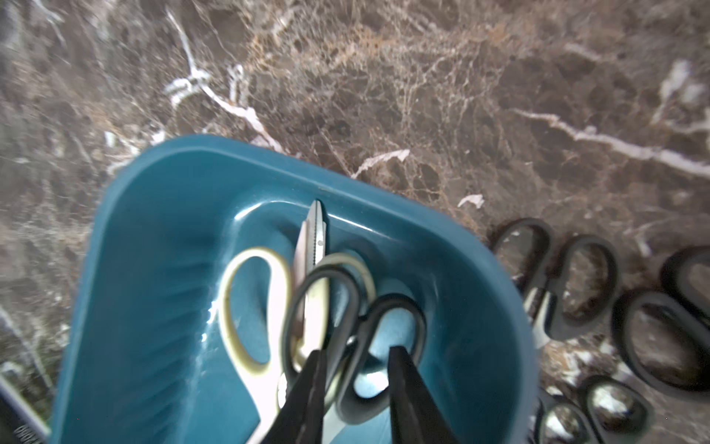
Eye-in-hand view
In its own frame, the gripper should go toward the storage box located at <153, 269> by 9.7 cm to the left and 1.5 cm up.
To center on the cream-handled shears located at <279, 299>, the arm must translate left.
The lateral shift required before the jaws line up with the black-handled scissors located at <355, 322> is 0.1 cm to the right.
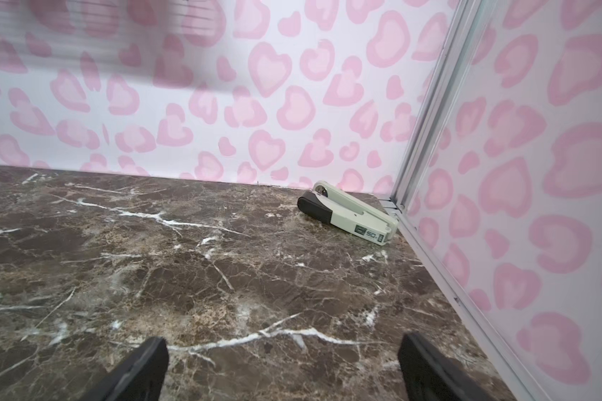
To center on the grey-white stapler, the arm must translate right.
